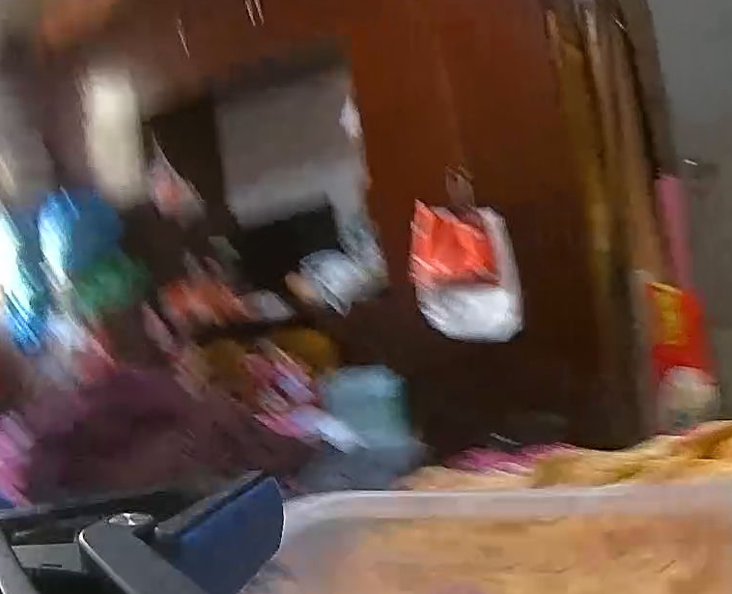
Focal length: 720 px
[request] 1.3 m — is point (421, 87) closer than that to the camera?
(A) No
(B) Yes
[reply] A
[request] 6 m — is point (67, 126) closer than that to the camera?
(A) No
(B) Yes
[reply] B
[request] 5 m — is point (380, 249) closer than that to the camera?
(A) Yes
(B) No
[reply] A
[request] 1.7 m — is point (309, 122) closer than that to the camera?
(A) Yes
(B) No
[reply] B
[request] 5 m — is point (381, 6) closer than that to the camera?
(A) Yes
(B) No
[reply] A
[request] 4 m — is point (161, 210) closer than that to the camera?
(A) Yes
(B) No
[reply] A
